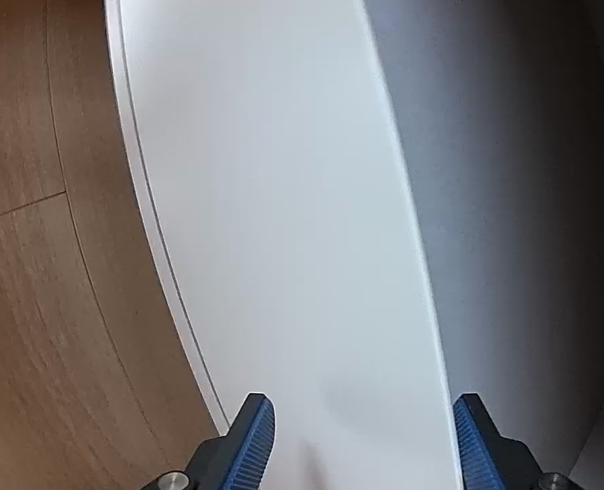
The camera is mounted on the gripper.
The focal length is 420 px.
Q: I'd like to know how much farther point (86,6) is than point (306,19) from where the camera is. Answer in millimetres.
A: 190
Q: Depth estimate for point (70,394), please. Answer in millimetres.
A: 268
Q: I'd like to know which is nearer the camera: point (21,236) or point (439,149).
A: point (439,149)
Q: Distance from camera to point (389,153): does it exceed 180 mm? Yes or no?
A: No.
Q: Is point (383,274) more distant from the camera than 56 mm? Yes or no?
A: Yes.
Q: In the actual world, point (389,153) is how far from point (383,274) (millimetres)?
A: 30
